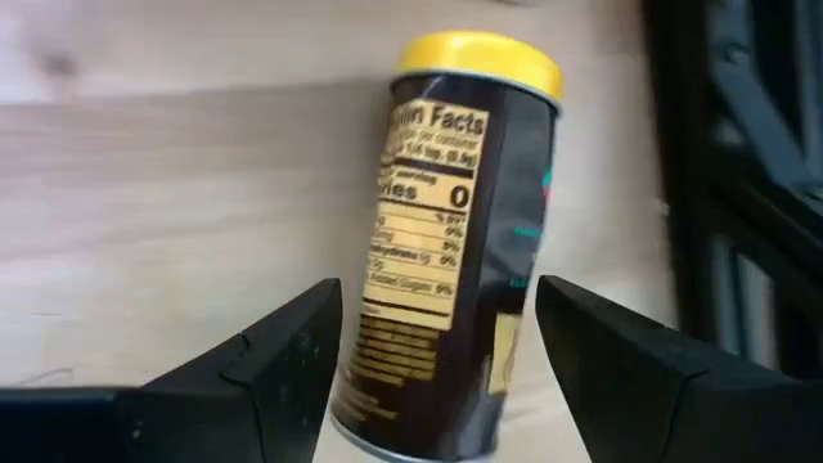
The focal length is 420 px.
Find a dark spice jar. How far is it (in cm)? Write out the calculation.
Position in the image: (450, 245)
Opposite edges: (372, 235), (534, 264)
Size in the image = sqrt((534 - 372)^2 + (264 - 235)^2) = 165 px
Real size ≈ 4.1 cm
Distance from the camera = focal length * real size / size in the image = 420 * 4.1 / 165 = 10.4 cm
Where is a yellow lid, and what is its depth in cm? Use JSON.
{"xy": [479, 59], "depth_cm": 9.8}
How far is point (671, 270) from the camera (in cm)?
17.8
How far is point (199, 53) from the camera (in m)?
0.129
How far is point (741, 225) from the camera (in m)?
0.149
